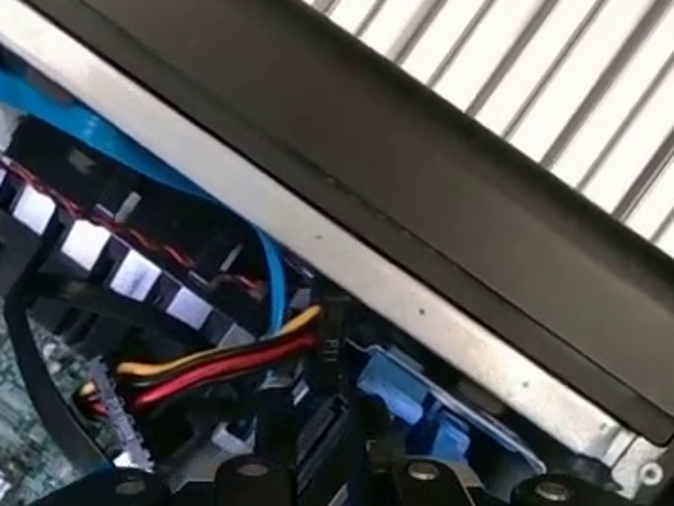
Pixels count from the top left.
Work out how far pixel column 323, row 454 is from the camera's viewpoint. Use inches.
7.5 inches
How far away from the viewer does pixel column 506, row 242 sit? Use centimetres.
16.8 centimetres
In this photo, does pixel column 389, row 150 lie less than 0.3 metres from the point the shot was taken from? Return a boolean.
True
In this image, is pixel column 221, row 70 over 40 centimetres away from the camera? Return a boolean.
False
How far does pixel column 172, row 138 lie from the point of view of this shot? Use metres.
0.165 metres
